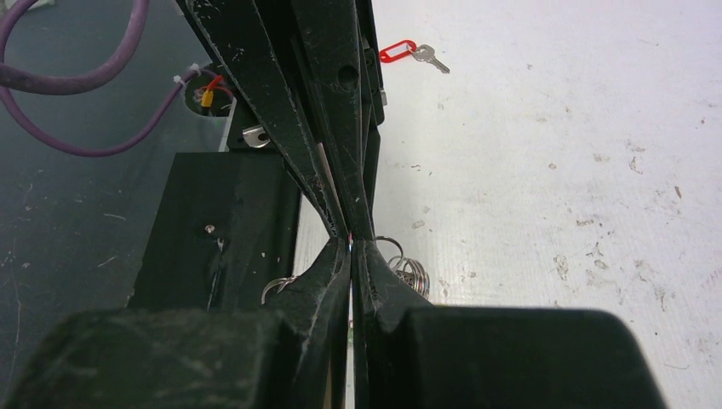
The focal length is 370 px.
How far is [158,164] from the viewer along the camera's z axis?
1.242 ft

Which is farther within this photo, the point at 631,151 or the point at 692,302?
the point at 631,151

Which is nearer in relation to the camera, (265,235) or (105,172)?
(265,235)

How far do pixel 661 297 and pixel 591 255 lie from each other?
57mm

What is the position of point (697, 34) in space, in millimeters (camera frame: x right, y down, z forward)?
(397, -198, 428)

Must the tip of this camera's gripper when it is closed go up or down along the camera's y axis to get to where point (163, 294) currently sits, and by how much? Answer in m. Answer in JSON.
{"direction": "down", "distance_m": 0.058}

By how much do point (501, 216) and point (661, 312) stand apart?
13.7cm

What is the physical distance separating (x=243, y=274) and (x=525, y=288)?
0.772ft

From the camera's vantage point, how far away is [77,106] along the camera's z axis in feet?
1.402

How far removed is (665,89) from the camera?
391 mm

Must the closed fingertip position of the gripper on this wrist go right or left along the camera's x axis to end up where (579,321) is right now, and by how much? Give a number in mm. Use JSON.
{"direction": "right", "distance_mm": 23}

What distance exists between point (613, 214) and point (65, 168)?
0.539 meters

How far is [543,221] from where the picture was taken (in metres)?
0.326

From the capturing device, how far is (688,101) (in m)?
0.382

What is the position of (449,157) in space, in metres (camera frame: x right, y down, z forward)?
(0.089, -0.046, 0.364)

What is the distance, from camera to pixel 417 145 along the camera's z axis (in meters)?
0.373

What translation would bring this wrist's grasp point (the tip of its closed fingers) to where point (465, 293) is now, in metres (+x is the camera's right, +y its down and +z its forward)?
(0.090, 0.054, 0.149)

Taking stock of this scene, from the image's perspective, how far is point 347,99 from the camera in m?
0.140

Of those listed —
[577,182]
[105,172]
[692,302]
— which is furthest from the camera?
[105,172]

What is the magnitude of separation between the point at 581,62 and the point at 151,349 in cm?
50.3

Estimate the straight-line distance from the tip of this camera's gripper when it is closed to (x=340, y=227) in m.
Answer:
0.010

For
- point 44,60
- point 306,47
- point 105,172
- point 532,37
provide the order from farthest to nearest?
point 44,60 → point 532,37 → point 105,172 → point 306,47

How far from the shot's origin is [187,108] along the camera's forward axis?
41.6 centimetres

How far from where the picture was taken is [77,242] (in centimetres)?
34.0

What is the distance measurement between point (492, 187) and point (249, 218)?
227 millimetres

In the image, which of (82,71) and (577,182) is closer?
(577,182)

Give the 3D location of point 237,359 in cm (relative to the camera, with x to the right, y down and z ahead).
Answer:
(-1.1, 1.4, 3.3)
